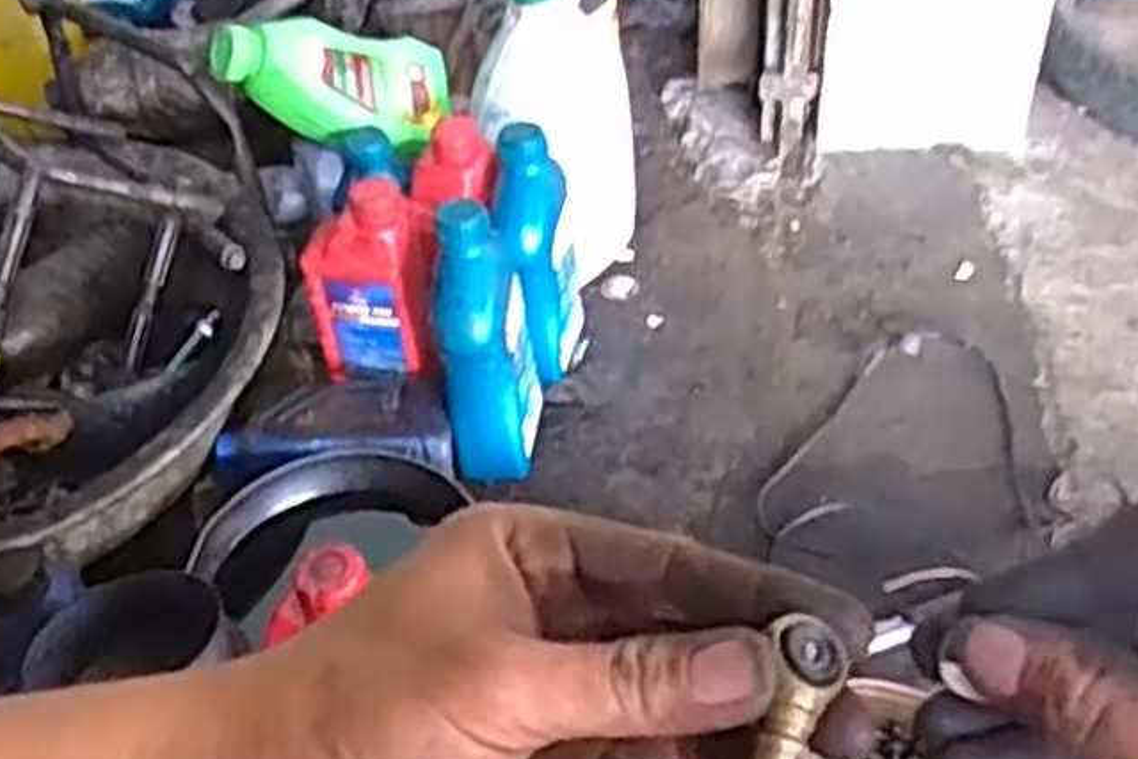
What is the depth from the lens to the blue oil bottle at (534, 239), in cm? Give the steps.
Edges: (519, 121), (549, 385)
Actual size across the line of sight ≈ 24.1 cm
Size in the image = sqrt((549 - 519)^2 + (385 - 121)^2) = 266 px
Focal length ≈ 1240 px
Distance = focal length * actual size / size in the image = 1240 * 24.1 / 266 = 112.3 cm
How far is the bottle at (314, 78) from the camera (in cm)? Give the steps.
Edges: (208, 58), (451, 108)
Actual size across the line of sight ≈ 22.9 cm
Size in the image = sqrt((451 - 208)^2 + (108 - 58)^2) = 248 px
Distance = focal length * actual size / size in the image = 1240 * 22.9 / 248 = 114.5 cm
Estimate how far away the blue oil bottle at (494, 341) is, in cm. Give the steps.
Edges: (457, 200), (509, 481)
Actual size across the line of sight ≈ 24.4 cm
Size in the image = sqrt((509 - 457)^2 + (481 - 200)^2) = 286 px
Distance = focal length * actual size / size in the image = 1240 * 24.4 / 286 = 105.8 cm
